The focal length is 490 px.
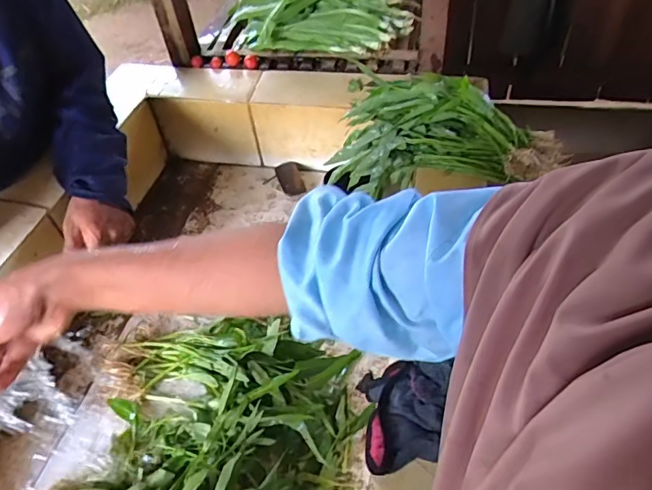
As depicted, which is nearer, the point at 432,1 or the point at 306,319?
the point at 306,319

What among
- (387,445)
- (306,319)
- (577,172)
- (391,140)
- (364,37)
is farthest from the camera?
(364,37)

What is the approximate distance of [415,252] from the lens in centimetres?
32.1

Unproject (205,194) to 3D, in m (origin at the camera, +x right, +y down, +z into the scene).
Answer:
(-0.222, -0.094, 0.897)

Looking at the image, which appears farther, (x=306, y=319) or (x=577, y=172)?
(x=306, y=319)

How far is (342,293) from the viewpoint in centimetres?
34.8

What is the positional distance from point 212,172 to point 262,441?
1.795ft

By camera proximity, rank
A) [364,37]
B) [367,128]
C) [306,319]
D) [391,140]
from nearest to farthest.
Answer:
[306,319] → [391,140] → [367,128] → [364,37]

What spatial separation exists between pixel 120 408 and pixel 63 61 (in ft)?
1.646

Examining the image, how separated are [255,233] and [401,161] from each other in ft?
1.134

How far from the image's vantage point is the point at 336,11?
839mm

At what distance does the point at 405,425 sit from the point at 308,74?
25.12 inches

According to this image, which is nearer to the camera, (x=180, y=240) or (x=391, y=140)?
(x=180, y=240)

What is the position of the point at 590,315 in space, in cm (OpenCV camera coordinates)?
(12.3, 3.2, 22.6)

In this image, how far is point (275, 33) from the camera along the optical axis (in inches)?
33.95

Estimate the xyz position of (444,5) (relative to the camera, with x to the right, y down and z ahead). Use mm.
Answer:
(182, -368, 749)

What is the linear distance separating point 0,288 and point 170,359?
1.050 ft

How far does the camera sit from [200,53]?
92.9 centimetres

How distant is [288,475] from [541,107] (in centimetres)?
205.2

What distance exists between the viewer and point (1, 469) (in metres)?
0.592

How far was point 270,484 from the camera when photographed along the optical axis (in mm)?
519

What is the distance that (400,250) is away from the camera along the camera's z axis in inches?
12.78

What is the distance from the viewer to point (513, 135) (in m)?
0.607
